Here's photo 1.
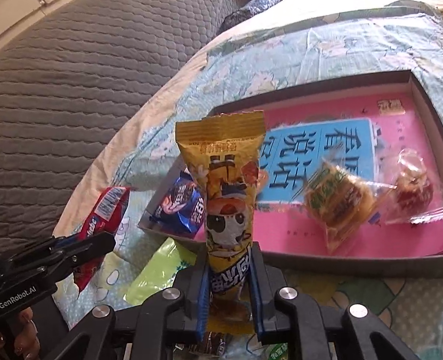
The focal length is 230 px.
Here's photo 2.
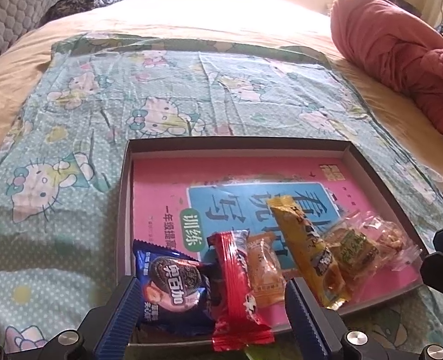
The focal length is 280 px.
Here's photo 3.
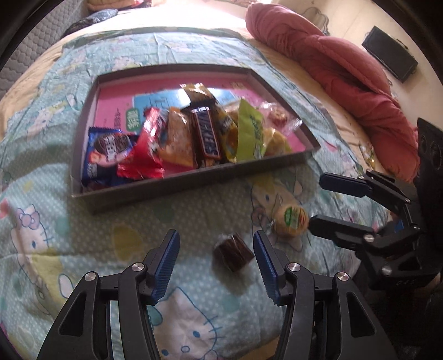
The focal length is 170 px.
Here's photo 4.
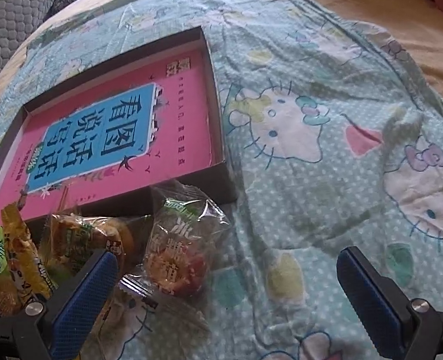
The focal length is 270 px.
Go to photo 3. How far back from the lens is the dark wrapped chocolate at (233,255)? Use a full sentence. The camera depth at the dark wrapped chocolate at (233,255) is 13.5 cm.
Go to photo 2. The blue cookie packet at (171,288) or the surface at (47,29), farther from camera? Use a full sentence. As for the blue cookie packet at (171,288) and the surface at (47,29), the farther away is the surface at (47,29).
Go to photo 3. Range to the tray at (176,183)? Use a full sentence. Seen from the camera, the tray at (176,183) lies at a depth of 14.4 cm.
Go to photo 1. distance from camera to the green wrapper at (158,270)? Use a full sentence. Relative to the camera, the green wrapper at (158,270) sits at a depth of 15.6 cm.
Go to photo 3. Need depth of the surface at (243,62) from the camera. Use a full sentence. The camera sees the surface at (243,62) at a depth of 37.3 cm.
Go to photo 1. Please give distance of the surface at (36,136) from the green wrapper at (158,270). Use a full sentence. From the surface at (36,136) to the green wrapper at (158,270) it is 61.9 cm.
